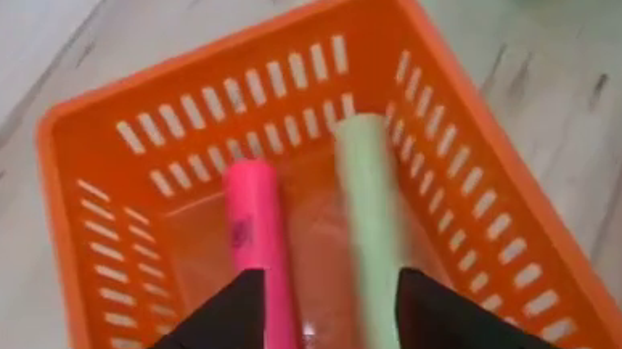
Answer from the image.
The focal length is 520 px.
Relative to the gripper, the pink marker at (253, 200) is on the left.
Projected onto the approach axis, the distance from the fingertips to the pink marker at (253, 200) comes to 6.1 cm.
